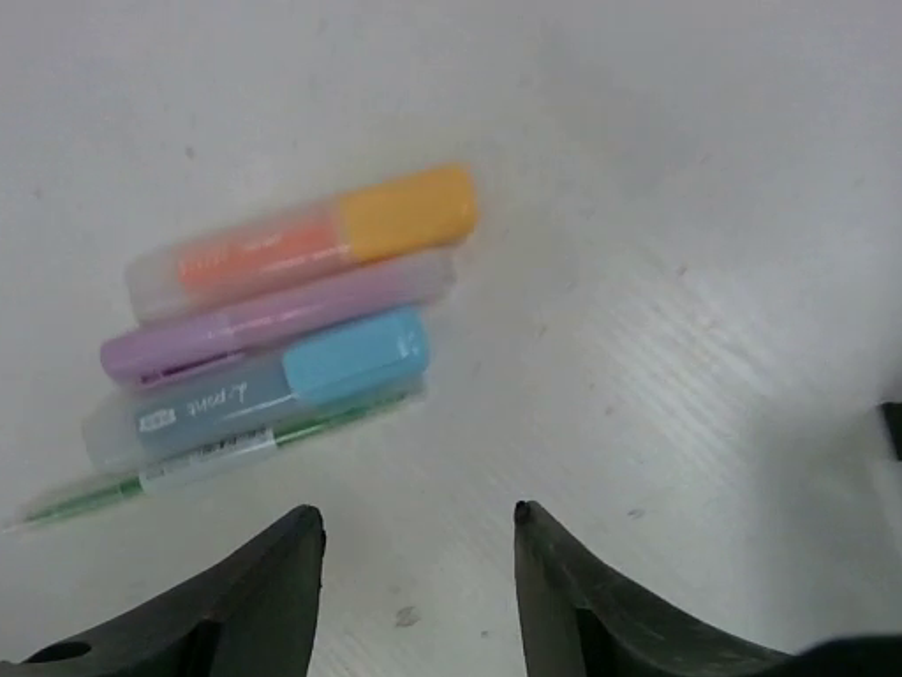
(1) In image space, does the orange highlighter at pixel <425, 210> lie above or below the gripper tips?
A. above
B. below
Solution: A
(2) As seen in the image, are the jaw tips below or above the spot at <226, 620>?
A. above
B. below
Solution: A
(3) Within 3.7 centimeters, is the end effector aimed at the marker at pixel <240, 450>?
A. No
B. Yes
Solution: A
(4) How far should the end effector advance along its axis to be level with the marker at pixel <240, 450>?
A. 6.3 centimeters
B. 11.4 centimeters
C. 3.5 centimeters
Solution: A
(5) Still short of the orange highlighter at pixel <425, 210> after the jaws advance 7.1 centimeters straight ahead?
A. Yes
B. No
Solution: A
